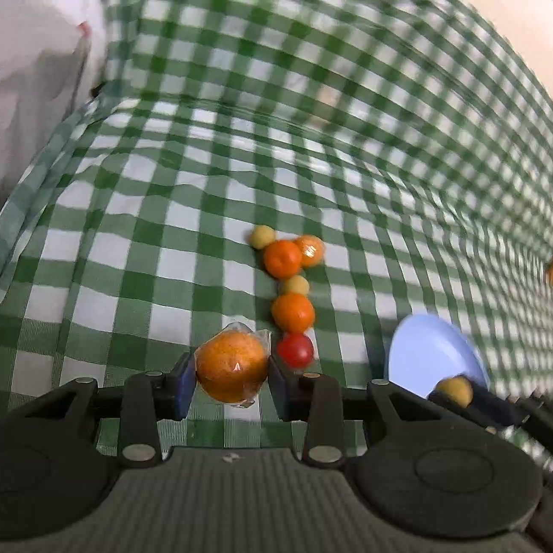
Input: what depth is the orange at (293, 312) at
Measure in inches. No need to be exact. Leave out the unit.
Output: 10
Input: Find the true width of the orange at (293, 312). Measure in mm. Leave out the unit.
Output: 35
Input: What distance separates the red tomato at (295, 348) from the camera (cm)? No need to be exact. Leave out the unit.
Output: 25
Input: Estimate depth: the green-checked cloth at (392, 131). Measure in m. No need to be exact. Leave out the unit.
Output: 0.48
